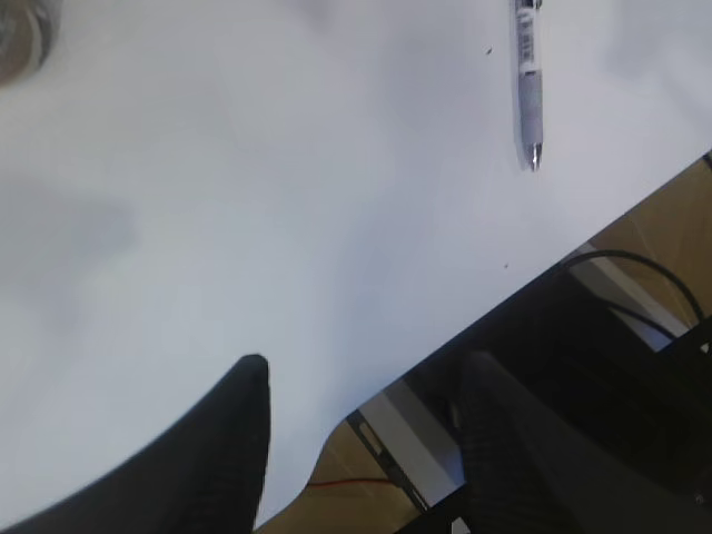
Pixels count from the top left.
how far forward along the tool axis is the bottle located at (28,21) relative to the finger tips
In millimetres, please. The remaining forward travel before the fingers are even with the bottle located at (28,21) is 148 millimetres.
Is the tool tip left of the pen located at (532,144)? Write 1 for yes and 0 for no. 1
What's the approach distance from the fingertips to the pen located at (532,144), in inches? In the pointing direction, the distance still to close between the jaws and the pen located at (532,144) is 8.2 inches.
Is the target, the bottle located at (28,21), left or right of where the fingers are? To grasp the bottle located at (28,21), the jaws have to slide left.
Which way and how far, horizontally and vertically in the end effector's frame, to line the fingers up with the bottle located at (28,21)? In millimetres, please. To line the gripper up with the bottle located at (28,21) in its own frame, it should move 141 millimetres to the left and 79 millimetres up.
